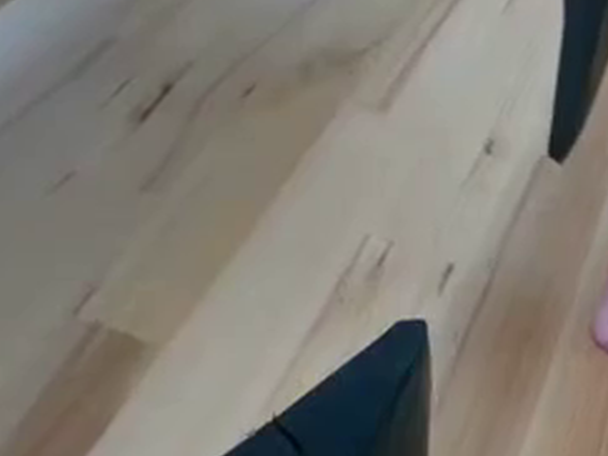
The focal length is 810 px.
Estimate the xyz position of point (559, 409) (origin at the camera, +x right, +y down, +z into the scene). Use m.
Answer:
(0.090, 0.065, 0.277)

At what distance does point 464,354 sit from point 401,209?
76 mm

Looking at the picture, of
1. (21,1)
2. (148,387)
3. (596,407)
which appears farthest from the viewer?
(21,1)

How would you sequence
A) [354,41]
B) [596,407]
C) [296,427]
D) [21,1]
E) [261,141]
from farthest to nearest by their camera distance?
[21,1] → [354,41] → [261,141] → [596,407] → [296,427]

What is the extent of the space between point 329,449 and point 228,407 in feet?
0.74

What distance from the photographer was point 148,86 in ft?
1.34

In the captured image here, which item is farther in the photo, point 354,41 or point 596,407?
point 354,41

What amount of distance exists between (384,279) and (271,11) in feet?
0.63

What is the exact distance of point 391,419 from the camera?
0.08 m

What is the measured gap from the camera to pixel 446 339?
0.30 meters

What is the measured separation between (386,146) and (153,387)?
147mm

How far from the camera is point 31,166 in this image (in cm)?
37.5

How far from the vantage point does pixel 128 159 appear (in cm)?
37.5

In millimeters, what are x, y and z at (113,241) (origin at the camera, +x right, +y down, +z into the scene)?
(-73, 5, 345)

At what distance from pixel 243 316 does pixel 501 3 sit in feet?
0.79

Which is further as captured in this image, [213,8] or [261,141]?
[213,8]

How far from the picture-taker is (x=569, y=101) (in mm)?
246

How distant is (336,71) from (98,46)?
0.12m

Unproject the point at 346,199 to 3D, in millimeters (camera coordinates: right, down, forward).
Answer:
(20, -12, 351)

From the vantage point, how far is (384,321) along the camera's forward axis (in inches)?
12.13

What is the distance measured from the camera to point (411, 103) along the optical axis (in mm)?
389

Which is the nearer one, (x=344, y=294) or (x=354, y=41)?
(x=344, y=294)

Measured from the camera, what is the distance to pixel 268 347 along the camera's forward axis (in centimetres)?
30.5
